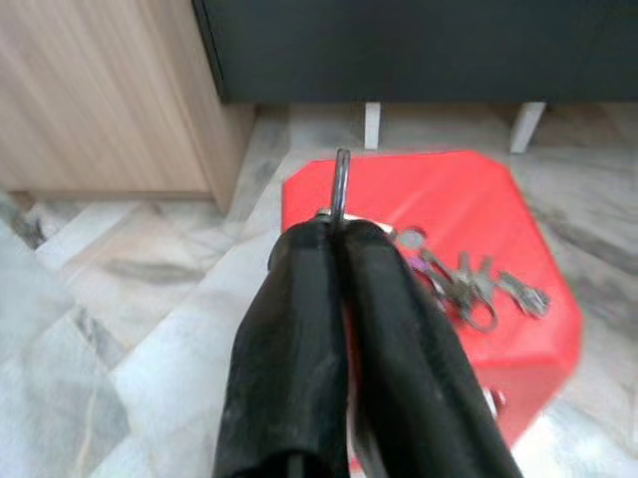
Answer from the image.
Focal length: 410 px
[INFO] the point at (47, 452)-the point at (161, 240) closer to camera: The point at (47, 452)
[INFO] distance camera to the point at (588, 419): 0.695 m
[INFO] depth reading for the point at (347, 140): 1.186 m
